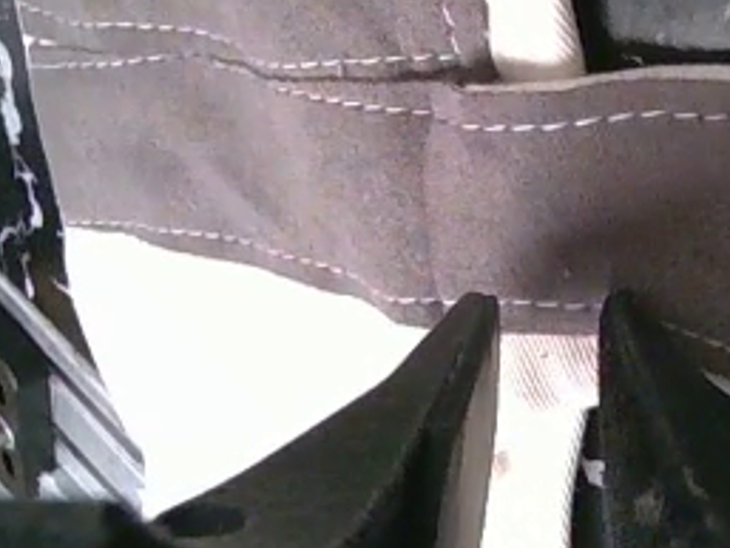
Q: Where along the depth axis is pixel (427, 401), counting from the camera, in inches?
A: 4.1 in.
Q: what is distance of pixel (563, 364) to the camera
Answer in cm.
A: 15.5 cm.
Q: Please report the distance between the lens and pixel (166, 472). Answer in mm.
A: 275 mm.
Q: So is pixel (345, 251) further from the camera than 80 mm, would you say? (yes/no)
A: Yes.
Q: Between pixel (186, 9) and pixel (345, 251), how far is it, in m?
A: 0.049 m.
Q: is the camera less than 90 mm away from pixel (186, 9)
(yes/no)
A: No.
